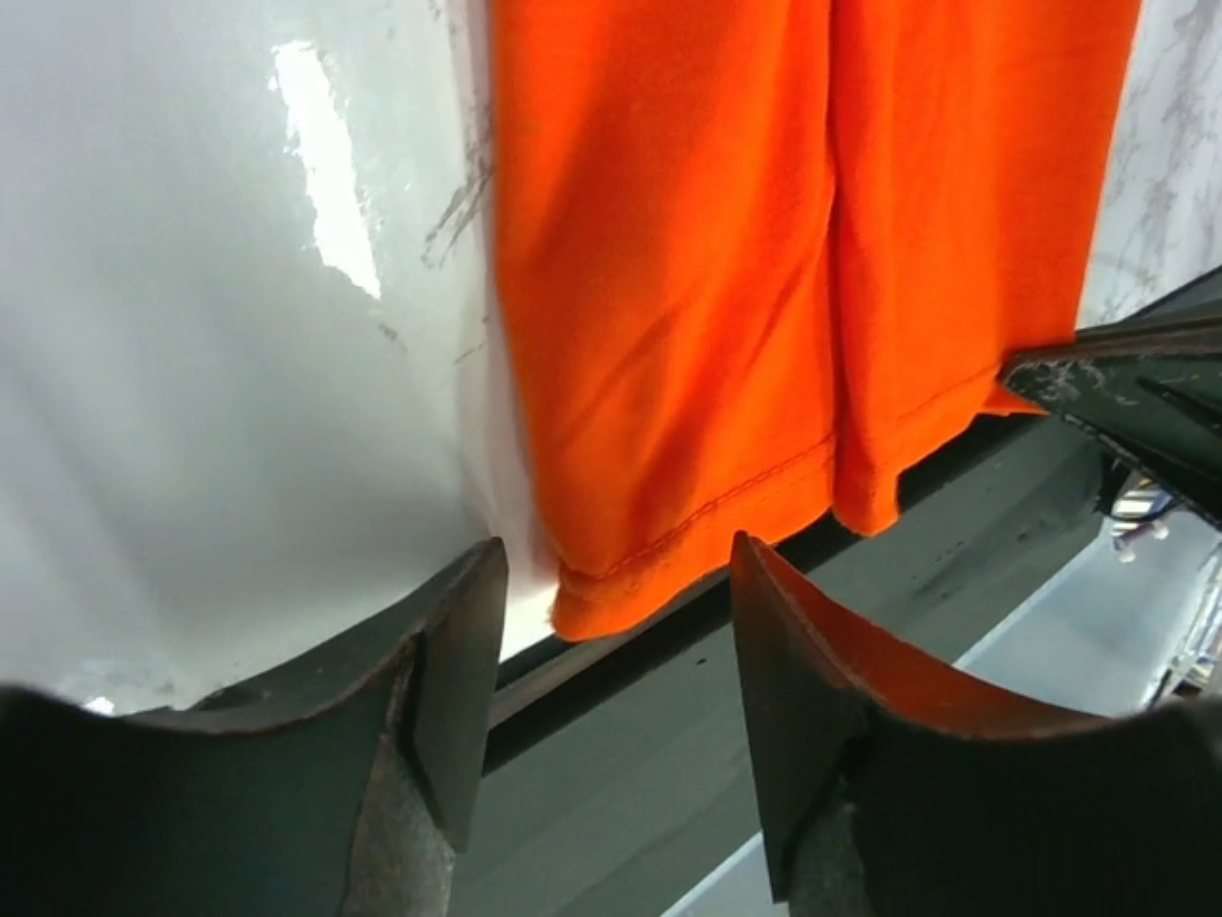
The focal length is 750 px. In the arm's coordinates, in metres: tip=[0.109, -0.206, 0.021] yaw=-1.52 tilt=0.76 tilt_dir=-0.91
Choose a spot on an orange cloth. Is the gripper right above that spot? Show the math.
Orange cloth: at (707, 392)
Going straight down, the gripper lands at: (594, 540)
Gap right in the image ≈ 0.031 m
Gap up in the image ≈ 0.024 m
Image right, in the arm's axes = (cos(yaw), sin(yaw)) = (cos(-1.52), sin(-1.52)) = (0.051, -0.999)
Image up, in the arm's axes = (-sin(yaw), cos(yaw)) = (0.999, 0.051)
Move = gap right × image right + gap up × image up = 0.031 × (0.051, -0.999) + 0.024 × (0.999, 0.051) = (0.026, -0.030) m
New position = tip + move = (0.109, -0.206) + (0.026, -0.030) = (0.135, -0.236) m
Length of the move = √(0.026² + (-0.030)²) = 0.040 m
Lined up (within 0.02 m)? 0.040 ≥ 0.02, so no
